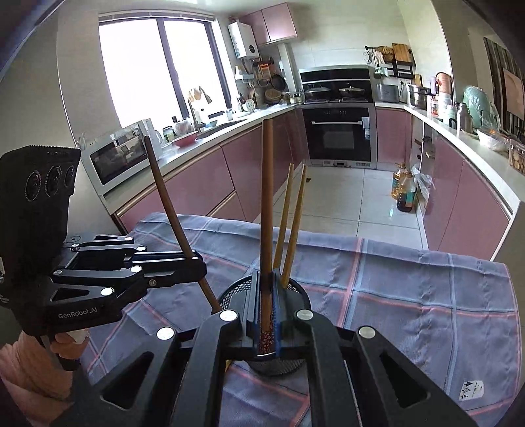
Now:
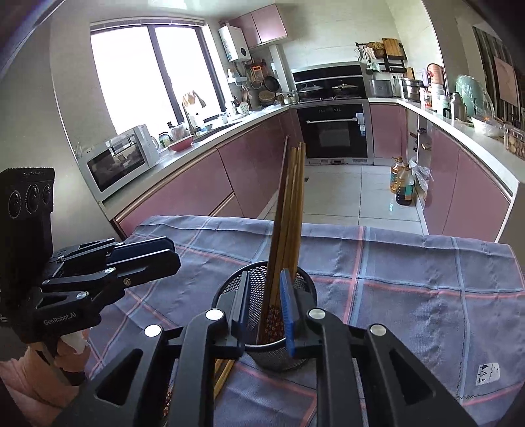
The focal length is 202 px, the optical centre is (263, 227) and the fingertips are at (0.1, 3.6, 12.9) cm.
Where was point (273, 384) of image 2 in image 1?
[265, 387]
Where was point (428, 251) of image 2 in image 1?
[423, 267]
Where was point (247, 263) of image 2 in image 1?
[247, 268]
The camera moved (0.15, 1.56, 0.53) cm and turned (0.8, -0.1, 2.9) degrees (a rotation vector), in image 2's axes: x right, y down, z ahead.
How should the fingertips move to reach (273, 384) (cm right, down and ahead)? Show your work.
In image 1: (265, 387)
Lens distortion: too large to triangulate
Depth ≈ 16.8 cm
Right of the camera ≈ 1.0 cm
Down from the camera ≈ 16.8 cm
From the fingertips = (right, down, depth) − fingertips = (1.0, 16.8, 16.8) − (0.1, 3.6, 12.9) = (0.9, 13.2, 3.9) cm
Would the fingertips close on that exact spot? no
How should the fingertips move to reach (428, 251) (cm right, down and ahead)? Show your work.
In image 1: (423, 267)
Lens distortion: too large to triangulate
Depth ≈ 22.5 cm
Right of the camera ≈ 24.5 cm
Down from the camera ≈ 3.6 cm
From the fingertips = (right, down, depth) − fingertips = (24.5, 3.6, 22.5) − (0.1, 3.6, 12.9) = (24.4, 0.0, 9.6) cm
Would the fingertips close on that exact spot? no
